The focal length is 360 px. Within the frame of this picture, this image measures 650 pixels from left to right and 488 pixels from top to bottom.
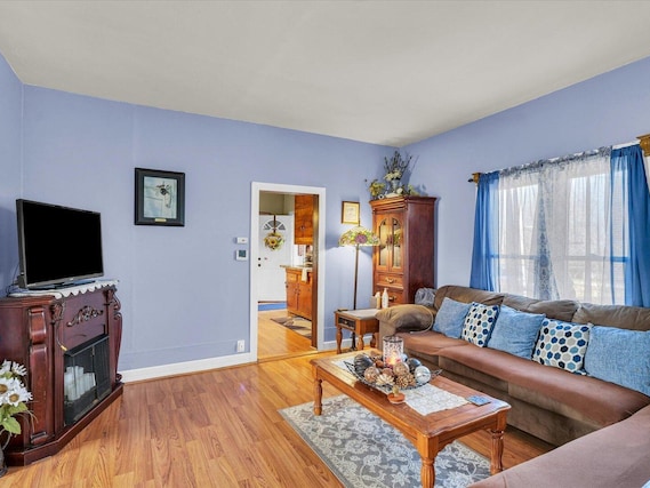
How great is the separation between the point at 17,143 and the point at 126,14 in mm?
1666

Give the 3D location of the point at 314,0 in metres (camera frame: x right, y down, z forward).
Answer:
(-0.06, -1.36, 2.03)

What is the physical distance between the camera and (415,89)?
10.5ft

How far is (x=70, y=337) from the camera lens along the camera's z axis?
8.45 ft

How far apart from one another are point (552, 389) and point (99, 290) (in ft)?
11.2

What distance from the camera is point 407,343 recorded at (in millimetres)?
3429

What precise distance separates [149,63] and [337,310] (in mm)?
3214

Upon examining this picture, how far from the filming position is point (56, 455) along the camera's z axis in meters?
2.33

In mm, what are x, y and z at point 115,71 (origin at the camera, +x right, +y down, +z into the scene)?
(-1662, -1372, 2902)

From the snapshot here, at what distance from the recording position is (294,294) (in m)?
6.56

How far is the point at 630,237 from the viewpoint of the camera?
2670 mm

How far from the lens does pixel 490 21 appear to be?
7.19ft

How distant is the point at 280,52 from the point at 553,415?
3.05 metres

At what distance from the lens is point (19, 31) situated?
7.79ft

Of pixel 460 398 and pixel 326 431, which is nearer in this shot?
pixel 460 398

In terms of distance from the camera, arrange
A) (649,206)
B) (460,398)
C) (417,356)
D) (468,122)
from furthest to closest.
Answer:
(468,122) > (417,356) > (649,206) > (460,398)

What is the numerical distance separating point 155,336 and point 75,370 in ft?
3.38

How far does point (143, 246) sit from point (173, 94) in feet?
4.87

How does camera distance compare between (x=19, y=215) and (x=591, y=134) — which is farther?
(x=591, y=134)

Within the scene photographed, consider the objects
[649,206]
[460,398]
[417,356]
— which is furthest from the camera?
[417,356]

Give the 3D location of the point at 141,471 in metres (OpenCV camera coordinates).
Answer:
(-1.09, 1.35, 2.17)

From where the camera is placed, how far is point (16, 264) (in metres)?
2.85

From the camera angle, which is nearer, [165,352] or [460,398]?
[460,398]
